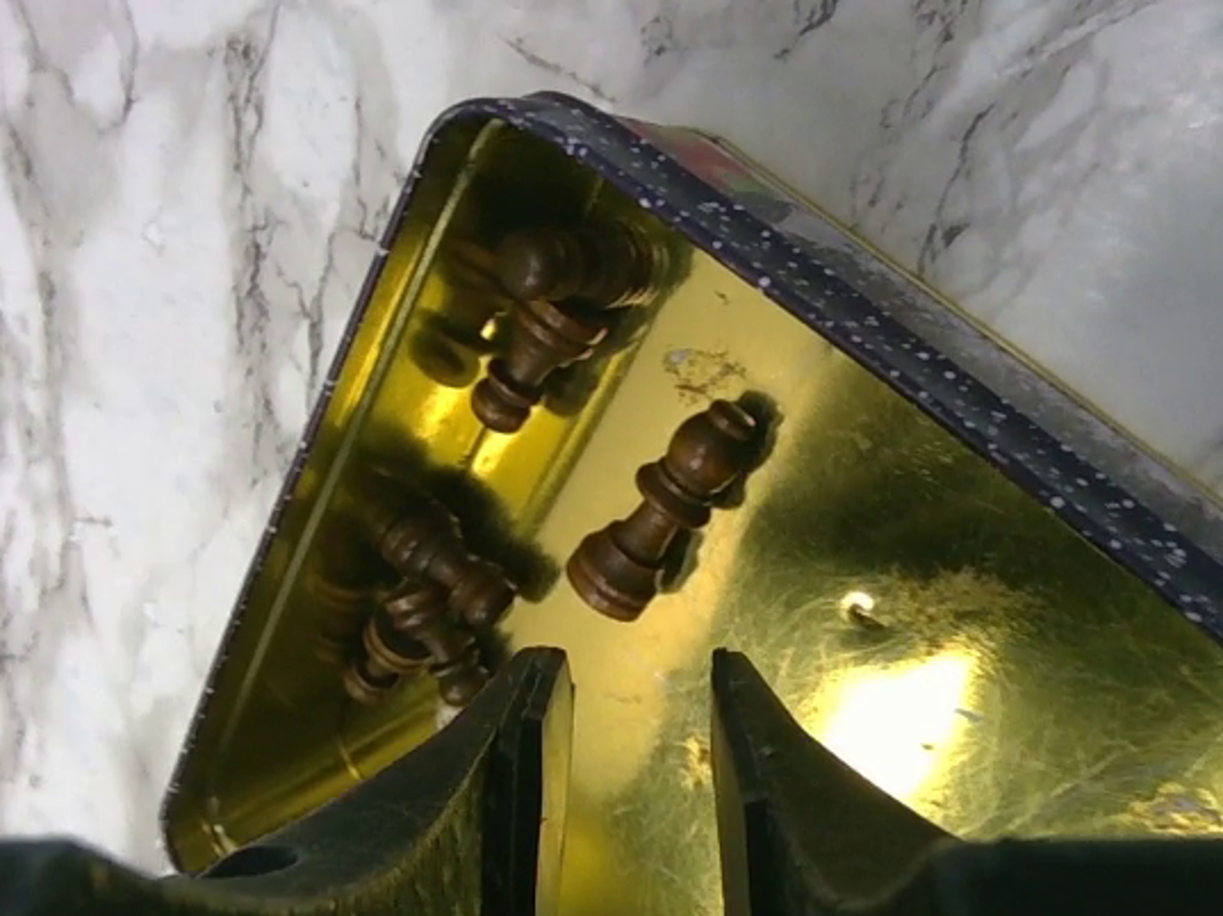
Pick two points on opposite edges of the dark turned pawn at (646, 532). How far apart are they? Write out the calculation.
Actual size ~ 4.3 cm
Endpoints: (589, 605), (744, 411)
Apparent size = sqrt((744 - 589)**2 + (605 - 411)**2) = 248 px
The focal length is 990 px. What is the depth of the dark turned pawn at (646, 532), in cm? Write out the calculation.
Depth = focal length * actual size / apparent size = 990 * 4.3 / 248 = 17.2 cm
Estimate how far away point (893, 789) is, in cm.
17.8
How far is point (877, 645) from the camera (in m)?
0.172
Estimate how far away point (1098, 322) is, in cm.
14.6
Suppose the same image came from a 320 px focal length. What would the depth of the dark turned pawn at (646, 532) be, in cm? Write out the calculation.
Depth = focal length * actual size / apparent size = 320 * 4.3 / 248 = 5.5 cm
